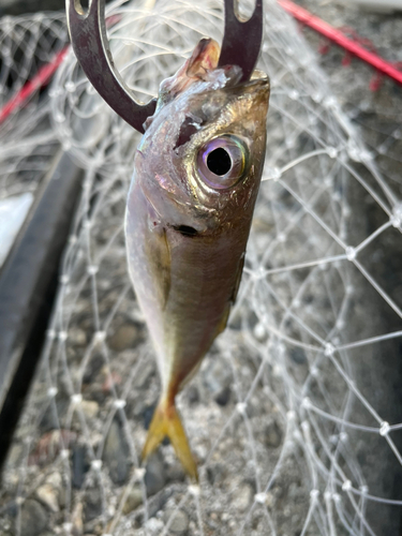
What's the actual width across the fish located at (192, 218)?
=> 2.7 cm
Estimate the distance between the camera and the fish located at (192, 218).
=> 12.9 cm
